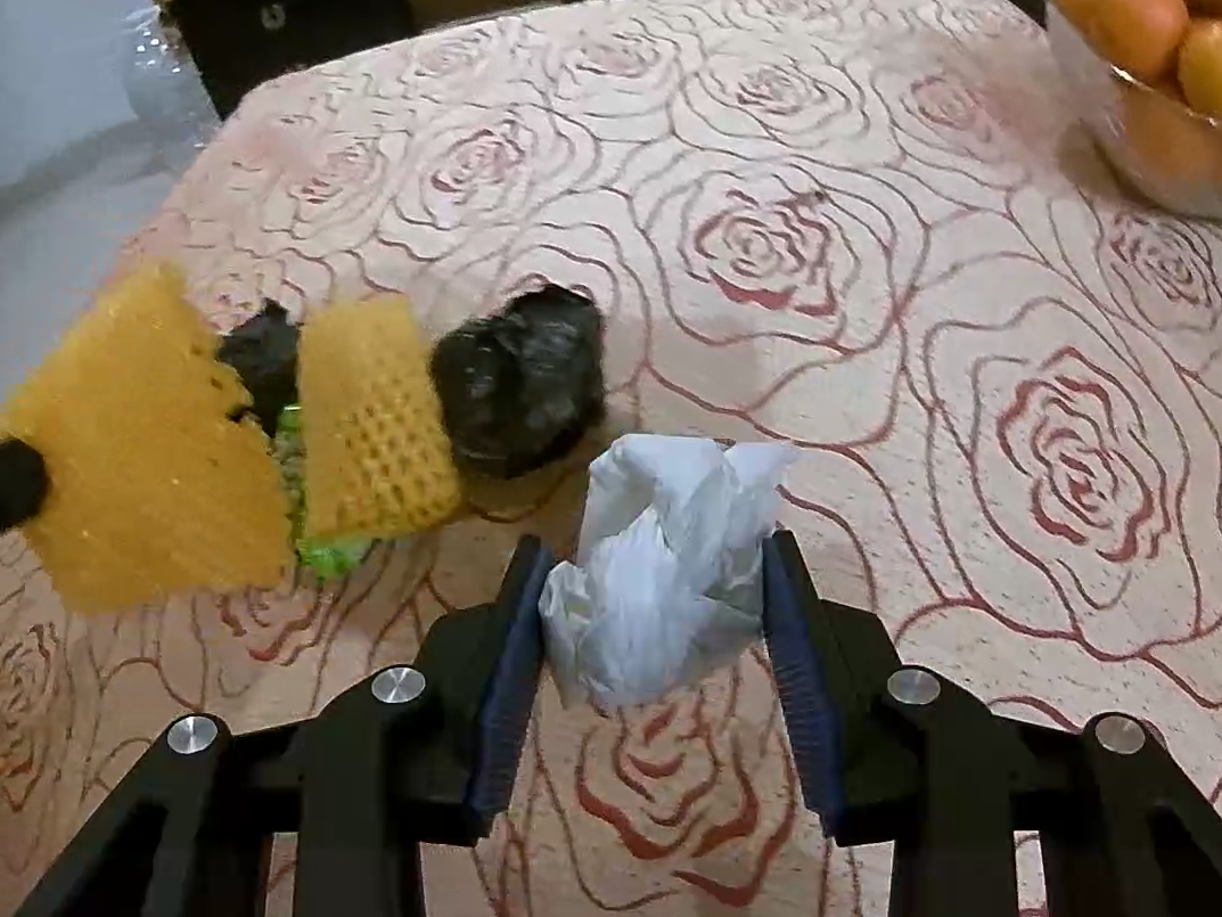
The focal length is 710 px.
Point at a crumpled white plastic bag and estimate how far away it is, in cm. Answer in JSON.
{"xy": [664, 572], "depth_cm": 10.3}
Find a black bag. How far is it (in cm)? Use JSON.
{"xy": [527, 378], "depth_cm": 18.4}
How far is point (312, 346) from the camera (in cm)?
20.9
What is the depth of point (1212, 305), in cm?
22.0
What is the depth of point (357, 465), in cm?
18.1
